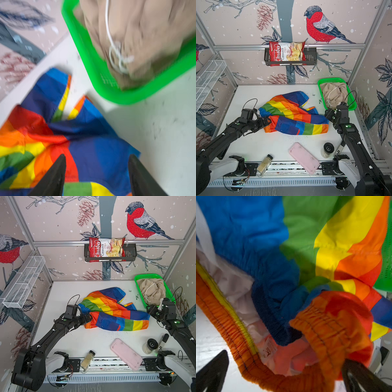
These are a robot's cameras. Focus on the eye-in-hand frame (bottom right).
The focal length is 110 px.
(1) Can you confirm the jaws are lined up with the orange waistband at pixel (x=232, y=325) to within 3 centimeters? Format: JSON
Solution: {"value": false}
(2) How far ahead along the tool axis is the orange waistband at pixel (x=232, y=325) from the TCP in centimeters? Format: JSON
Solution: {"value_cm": 4.7}
